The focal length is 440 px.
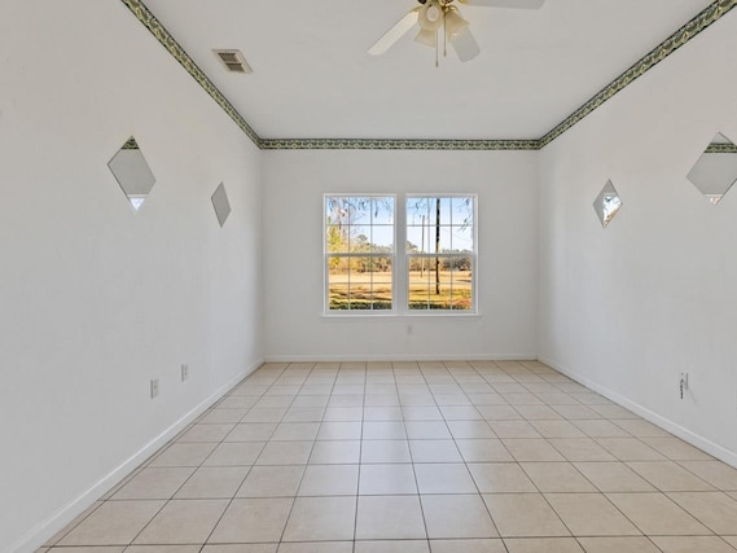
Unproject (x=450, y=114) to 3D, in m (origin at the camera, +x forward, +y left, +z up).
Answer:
(4.50, -0.83, 1.65)

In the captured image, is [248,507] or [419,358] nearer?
[248,507]

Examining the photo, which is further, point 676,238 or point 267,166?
point 267,166

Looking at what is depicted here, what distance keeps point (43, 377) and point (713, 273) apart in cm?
358

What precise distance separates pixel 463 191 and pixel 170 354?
12.5ft

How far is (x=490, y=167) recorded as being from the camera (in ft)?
17.9

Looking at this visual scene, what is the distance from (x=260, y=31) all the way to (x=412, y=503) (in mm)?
3015

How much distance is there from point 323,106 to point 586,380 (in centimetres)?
369

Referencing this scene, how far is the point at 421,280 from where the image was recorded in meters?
5.60

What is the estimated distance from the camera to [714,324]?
8.72ft

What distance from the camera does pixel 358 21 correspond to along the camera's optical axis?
2850 mm

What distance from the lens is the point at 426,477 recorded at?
246 centimetres

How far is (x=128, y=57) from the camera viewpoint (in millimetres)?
2582

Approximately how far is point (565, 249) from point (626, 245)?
1157 millimetres

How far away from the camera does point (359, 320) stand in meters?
5.51

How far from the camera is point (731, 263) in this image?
252 cm

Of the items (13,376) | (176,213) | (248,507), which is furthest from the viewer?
(176,213)

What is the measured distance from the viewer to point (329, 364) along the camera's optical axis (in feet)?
17.7

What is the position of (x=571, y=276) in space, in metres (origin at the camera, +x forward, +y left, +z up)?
(4.56, -2.12, 0.00)

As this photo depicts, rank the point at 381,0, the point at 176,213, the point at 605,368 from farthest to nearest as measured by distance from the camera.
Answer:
the point at 605,368 > the point at 176,213 > the point at 381,0

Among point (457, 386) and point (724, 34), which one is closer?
point (724, 34)

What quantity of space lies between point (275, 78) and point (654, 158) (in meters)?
3.01

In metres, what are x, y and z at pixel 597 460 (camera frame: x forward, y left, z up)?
(2.65, -1.40, -1.12)
